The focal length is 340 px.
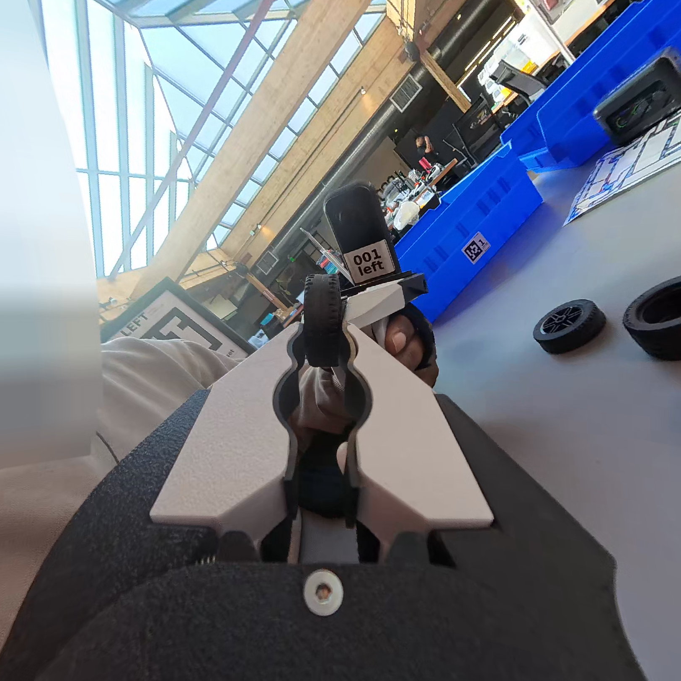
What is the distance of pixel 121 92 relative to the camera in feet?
16.128

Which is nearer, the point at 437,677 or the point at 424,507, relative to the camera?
the point at 437,677

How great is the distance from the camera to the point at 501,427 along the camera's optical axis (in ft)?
0.777

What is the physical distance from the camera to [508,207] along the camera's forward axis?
52.2 centimetres

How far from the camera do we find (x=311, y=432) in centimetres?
44.5

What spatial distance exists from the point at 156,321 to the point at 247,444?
0.853 m

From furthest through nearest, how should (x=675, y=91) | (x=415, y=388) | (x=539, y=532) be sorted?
1. (x=675, y=91)
2. (x=415, y=388)
3. (x=539, y=532)

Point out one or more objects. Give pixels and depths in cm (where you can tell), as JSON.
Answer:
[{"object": "tyre", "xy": [680, 313]}, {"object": "instruction sheet", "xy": [641, 163], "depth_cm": 37.6}]

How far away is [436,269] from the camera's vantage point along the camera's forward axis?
500 mm

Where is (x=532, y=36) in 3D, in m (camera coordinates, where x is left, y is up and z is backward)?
(-1.824, 2.898, -3.480)

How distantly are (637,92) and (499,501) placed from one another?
1.860 ft

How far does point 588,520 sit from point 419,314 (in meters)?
0.151

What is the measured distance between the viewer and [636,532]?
0.446 feet

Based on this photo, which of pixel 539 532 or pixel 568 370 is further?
pixel 568 370

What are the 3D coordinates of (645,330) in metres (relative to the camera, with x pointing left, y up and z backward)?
(-0.155, 0.004, -0.181)

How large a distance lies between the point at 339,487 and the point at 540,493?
0.874ft

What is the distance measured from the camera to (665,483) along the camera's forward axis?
14.2cm

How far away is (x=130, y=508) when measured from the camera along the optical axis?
0.061m
